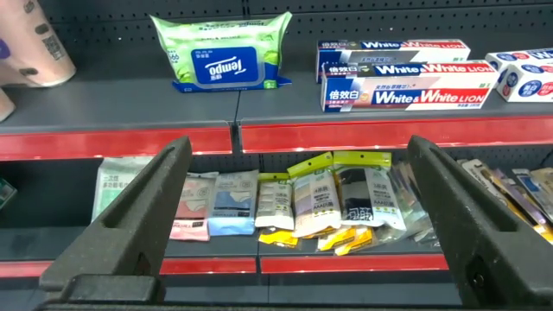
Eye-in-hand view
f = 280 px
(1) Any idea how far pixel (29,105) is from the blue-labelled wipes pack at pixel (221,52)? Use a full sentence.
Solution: As the crow flies, pixel (29,105) to the blue-labelled wipes pack at pixel (221,52) is 325 mm.
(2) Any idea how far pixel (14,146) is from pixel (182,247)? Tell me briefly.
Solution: As the crow flies, pixel (14,146) to pixel (182,247) is 416 mm.
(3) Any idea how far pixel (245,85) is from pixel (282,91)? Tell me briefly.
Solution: As the crow flies, pixel (245,85) to pixel (282,91) is 57 mm.
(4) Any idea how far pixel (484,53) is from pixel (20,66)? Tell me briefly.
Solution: As the crow flies, pixel (484,53) to pixel (20,66) is 800 mm.
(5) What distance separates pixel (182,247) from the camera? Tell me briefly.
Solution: From the lens, pixel (182,247) is about 713 mm away.
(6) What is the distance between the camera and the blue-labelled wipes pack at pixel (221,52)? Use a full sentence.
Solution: In this image, the depth of the blue-labelled wipes pack at pixel (221,52) is roughly 402 mm.
